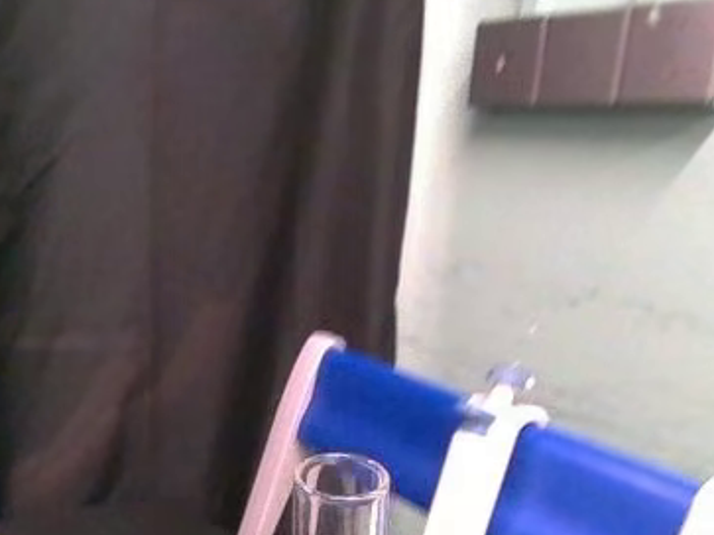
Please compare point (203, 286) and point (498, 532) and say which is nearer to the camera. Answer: Point (498, 532).
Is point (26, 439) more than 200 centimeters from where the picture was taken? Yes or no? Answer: No.
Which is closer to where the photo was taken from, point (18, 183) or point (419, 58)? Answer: Point (18, 183).
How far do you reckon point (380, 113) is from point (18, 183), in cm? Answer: 39.9 centimeters.
